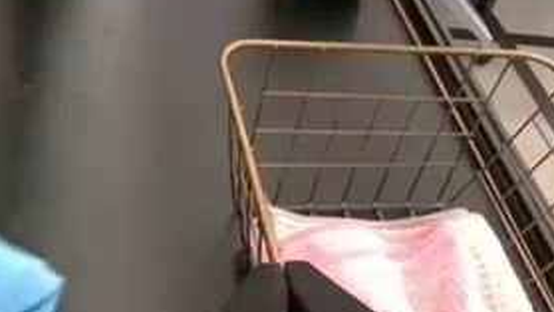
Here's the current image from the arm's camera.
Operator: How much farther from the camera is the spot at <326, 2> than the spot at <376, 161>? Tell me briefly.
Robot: Roughly 13.9 centimetres.
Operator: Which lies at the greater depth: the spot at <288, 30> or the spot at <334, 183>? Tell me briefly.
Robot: The spot at <288, 30>, I'd say.
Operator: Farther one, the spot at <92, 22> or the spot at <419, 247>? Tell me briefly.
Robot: My answer is the spot at <92, 22>.
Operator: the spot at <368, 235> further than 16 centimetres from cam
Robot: yes
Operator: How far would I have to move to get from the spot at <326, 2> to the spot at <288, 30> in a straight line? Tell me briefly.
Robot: It comes to 7.0 centimetres.
